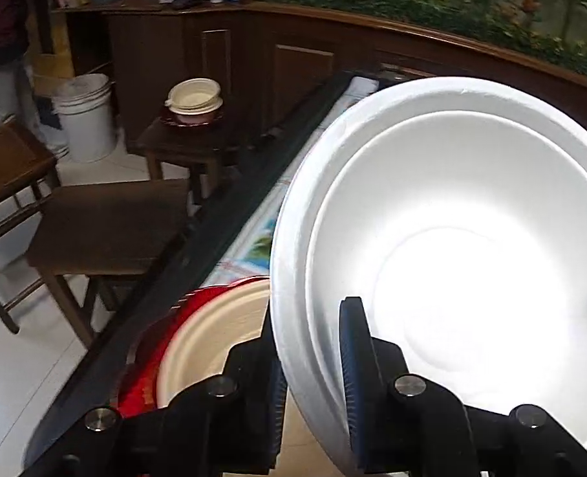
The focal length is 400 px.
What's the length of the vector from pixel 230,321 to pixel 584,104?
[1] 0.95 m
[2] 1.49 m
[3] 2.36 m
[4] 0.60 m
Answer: 2
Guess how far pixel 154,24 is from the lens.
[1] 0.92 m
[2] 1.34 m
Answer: 2
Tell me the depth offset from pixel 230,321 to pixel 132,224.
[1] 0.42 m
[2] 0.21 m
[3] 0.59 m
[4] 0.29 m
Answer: 3
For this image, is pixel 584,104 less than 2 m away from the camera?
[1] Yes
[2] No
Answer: 1
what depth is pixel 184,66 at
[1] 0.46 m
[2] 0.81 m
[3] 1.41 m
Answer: 3
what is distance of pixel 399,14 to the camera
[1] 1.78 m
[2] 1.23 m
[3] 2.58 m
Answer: 2
